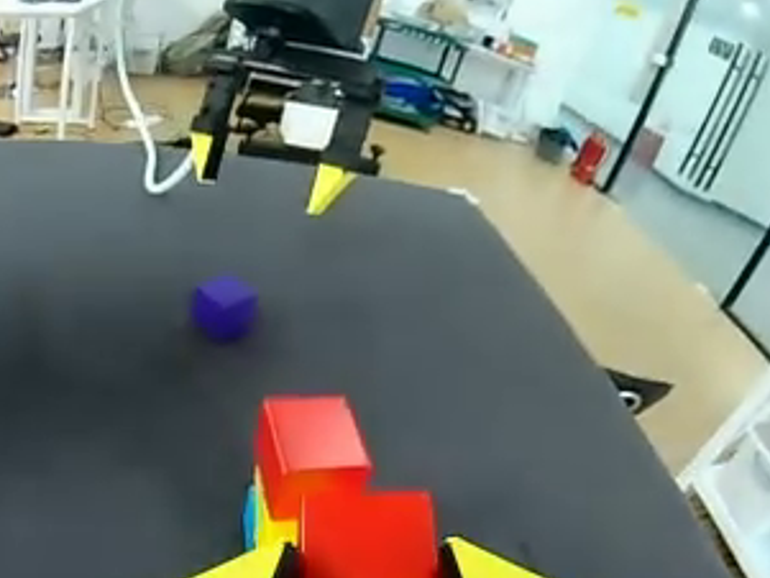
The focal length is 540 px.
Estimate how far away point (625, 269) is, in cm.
295.1
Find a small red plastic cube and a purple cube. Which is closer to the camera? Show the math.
Small red plastic cube: at (367, 546), depth ≈ 11.2 cm
Purple cube: at (226, 305), depth ≈ 34.6 cm
Depths: 11.2 < 34.6
Answer: small red plastic cube
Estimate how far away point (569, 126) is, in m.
4.59
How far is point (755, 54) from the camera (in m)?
2.77
